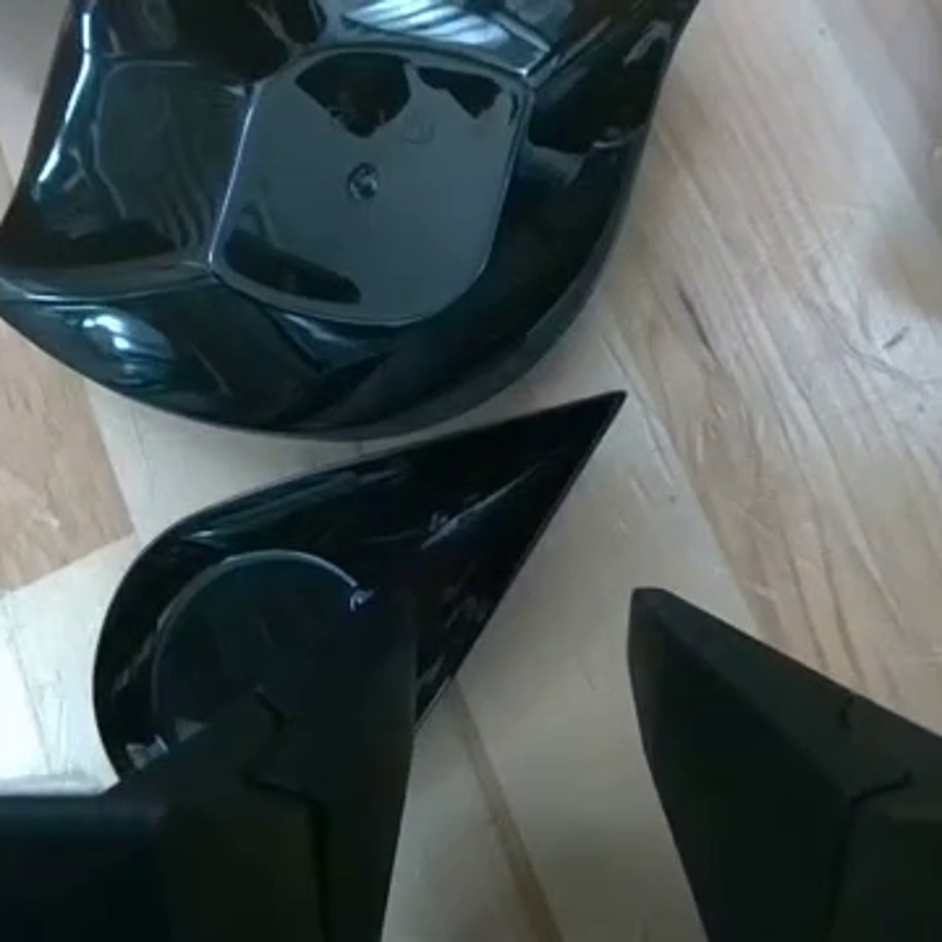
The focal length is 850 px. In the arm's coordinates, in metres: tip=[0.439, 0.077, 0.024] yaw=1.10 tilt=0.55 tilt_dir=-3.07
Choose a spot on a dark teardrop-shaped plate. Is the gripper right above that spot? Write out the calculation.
Dark teardrop-shaped plate: at (399, 532)
Where the gripper would land: (550, 612)
Gap right in the image ≈ -0.017 m
Gap up in the image ≈ 0.012 m
Image right, in the arm's axes = (cos(yaw), sin(yaw)) = (cos(1.10), sin(1.10)) = (0.454, 0.891)
Image up, in the arm's axes = (-sin(yaw), cos(yaw)) = (-0.891, 0.454)
Move = gap right · image right + gap up · image up = -0.017 · (0.454, 0.891) + 0.012 · (-0.891, 0.454) = (-0.018, -0.010) m
Target = tip + move = (0.439, 0.077) + (-0.018, -0.010) = (0.421, 0.067) m
Distance to move = √((-0.018)² + (-0.010)²) = 0.021 m
Lined up (within 0.02 m)? 0.021 ≥ 0.02, so no
